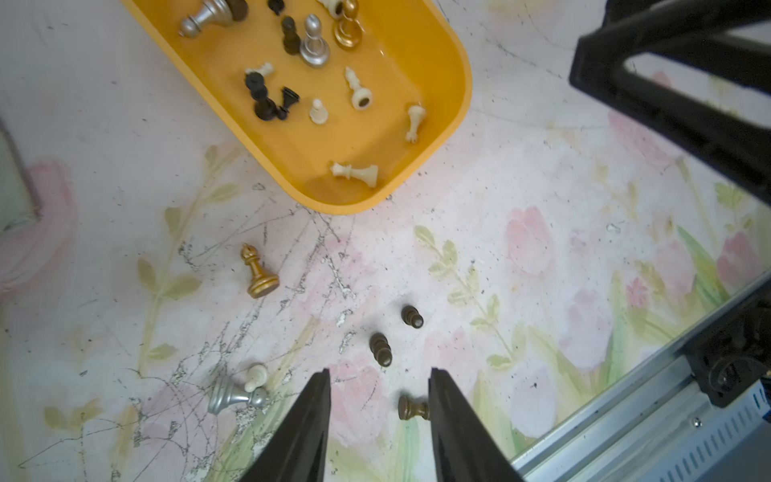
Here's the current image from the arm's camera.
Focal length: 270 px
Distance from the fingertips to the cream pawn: 16.8 centimeters.
